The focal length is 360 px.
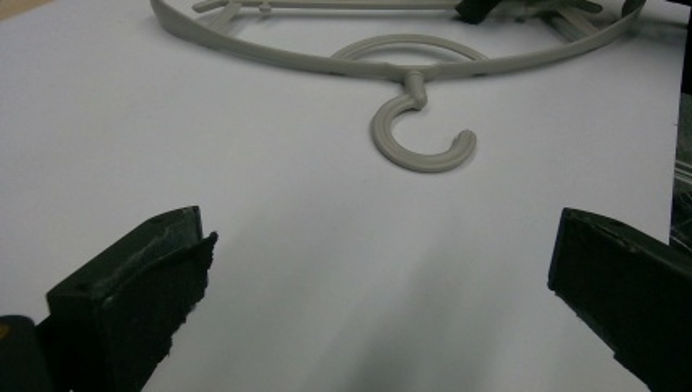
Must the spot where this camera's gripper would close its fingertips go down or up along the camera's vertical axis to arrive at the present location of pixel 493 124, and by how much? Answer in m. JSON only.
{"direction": "up", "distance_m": 0.057}

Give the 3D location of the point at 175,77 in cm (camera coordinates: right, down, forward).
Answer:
(-13.1, -9.1, 27.1)

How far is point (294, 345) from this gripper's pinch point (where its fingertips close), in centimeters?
8.1

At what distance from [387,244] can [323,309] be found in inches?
1.90

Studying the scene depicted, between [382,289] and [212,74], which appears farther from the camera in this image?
[212,74]

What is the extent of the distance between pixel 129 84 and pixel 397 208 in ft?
0.73

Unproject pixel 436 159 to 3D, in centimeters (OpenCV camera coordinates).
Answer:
(5.7, -2.3, 22.3)

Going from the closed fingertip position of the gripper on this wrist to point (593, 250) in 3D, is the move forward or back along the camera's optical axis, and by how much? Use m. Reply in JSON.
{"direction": "back", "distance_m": 0.040}

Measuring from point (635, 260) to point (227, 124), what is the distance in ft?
0.75

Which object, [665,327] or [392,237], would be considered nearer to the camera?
[665,327]

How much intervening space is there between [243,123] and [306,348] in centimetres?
15.4

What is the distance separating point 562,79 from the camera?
282mm

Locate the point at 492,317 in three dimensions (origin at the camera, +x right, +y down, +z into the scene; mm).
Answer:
(69, 57, 167)

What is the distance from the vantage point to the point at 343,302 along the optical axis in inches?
6.69

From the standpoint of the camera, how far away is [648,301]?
2.58 inches

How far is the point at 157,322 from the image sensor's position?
67mm

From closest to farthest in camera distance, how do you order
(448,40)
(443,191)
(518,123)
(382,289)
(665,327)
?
(665,327)
(382,289)
(443,191)
(518,123)
(448,40)

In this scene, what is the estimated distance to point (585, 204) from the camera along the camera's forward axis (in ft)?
0.68

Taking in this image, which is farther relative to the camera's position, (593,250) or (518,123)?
(518,123)

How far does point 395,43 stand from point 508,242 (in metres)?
0.20

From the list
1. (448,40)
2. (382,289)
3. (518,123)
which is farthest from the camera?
(448,40)

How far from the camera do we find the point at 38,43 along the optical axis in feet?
0.96

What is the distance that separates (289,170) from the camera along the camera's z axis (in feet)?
0.71

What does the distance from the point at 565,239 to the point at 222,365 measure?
0.14 metres

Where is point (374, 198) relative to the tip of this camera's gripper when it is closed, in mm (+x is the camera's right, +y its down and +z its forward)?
(7, -6, 94)

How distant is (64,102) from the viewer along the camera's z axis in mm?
251

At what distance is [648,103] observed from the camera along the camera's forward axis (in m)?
0.27
